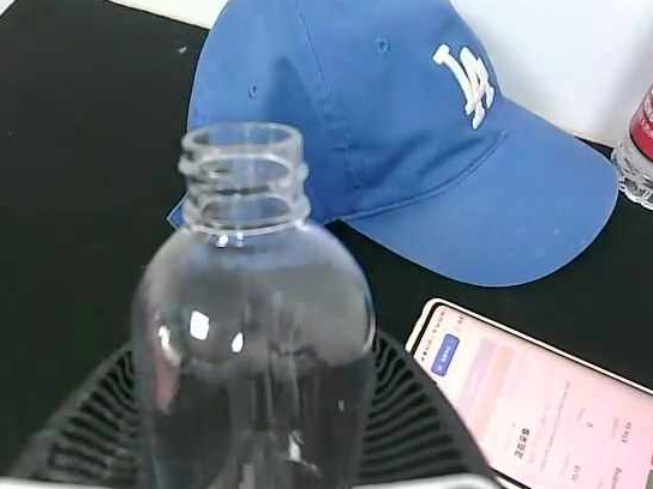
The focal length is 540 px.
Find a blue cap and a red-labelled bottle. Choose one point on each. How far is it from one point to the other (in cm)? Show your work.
Blue cap: at (394, 125), depth ≈ 27.2 cm
Red-labelled bottle: at (652, 137), depth ≈ 28.2 cm
Offset across the image ≈ 13.6 cm
Depth offset = 28.2 - 27.2 = 1.0 cm
Distance = √(offset across the image² + depth offset²) = √(13.6² + 1.0²) = 13.6 cm
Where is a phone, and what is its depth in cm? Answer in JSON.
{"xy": [562, 417], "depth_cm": 25.6}
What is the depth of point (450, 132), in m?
0.287
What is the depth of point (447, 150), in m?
0.292
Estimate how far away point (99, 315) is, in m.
0.309
